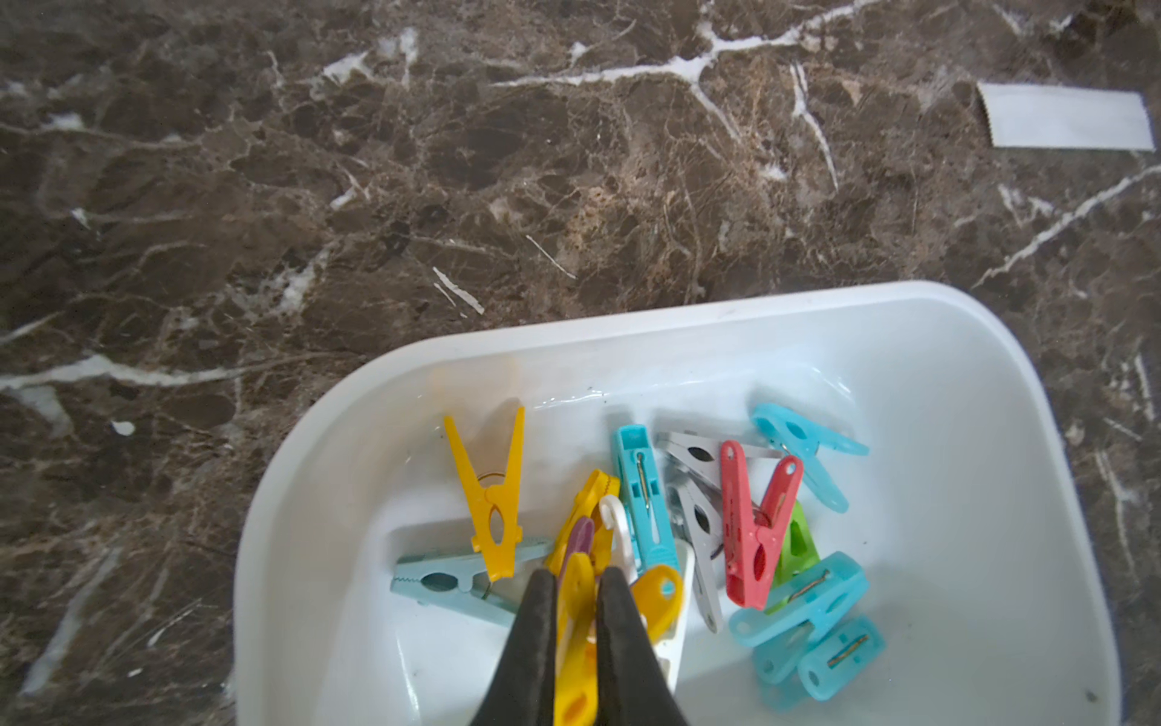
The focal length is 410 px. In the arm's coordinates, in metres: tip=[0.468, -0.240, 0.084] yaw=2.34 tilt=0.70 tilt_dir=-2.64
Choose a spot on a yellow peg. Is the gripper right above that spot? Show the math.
Yellow peg: pixel (574, 659)
Where the gripper would land: (569, 584)
Gap right in the image ~ 0.000 m
Gap up in the image ~ -0.013 m
Image right, in the arm's axes = (cos(yaw), sin(yaw)) = (cos(2.34), sin(2.34)) = (-0.696, 0.718)
Image up, in the arm's axes = (-sin(yaw), cos(yaw)) = (-0.718, -0.696)
Move = gap right * image right + gap up * image up = 0.000 * (-0.696, 0.718) + (-0.013) * (-0.718, -0.696) = (0.009, 0.009) m
Goal = tip + move = (0.468, -0.240) + (0.009, 0.009) = (0.477, -0.231) m
Length of the move = sqrt(0.009**2 + 0.009**2) = 0.013 m
Lined up (within 0.02 m)? 0.013 < 0.02, so yes
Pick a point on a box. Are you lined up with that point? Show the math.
Box: pixel (627, 323)
Where the gripper would land: (569, 584)
Gap right in the image ~ 0.014 m
Gap up in the image ~ 0.062 m
Image right, in the arm's axes = (cos(yaw), sin(yaw)) = (cos(2.34), sin(2.34)) = (-0.696, 0.718)
Image up, in the arm's axes = (-sin(yaw), cos(yaw)) = (-0.718, -0.696)
Move = gap right * image right + gap up * image up = 0.014 * (-0.696, 0.718) + 0.062 * (-0.718, -0.696) = (-0.054, -0.033) m
Goal = tip + move = (0.468, -0.240) + (-0.054, -0.033) = (0.414, -0.273) m
Length of the move = sqrt((-0.054)**2 + (-0.033)**2) = 0.063 m
Lined up (within 0.02 m)? 0.063 >= 0.02, so no
